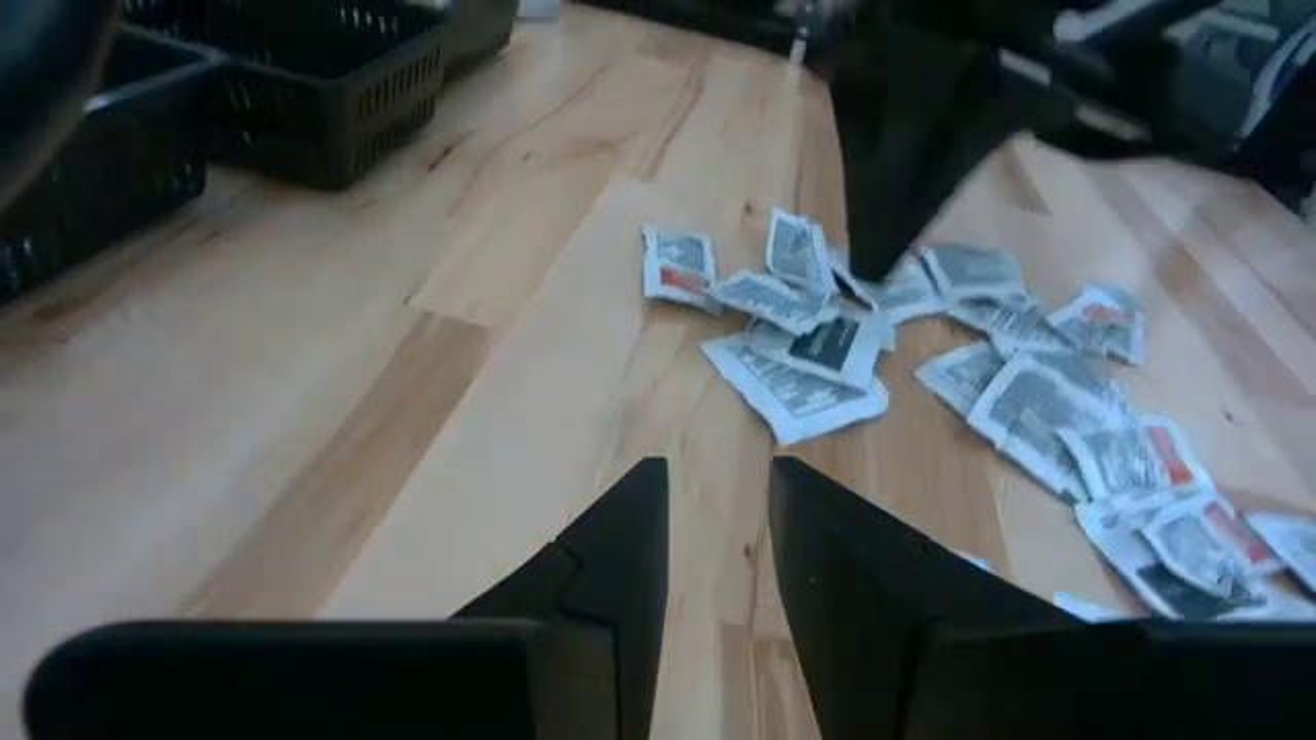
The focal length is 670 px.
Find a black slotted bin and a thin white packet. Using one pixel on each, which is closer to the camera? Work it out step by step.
Black slotted bin: pixel (340, 48), depth ≈ 33.3 cm
Thin white packet: pixel (755, 294), depth ≈ 26.2 cm
Compare the depths: 26.2 < 33.3
Closer: thin white packet
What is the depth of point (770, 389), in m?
0.232
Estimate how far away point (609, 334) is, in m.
0.245
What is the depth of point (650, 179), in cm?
35.1
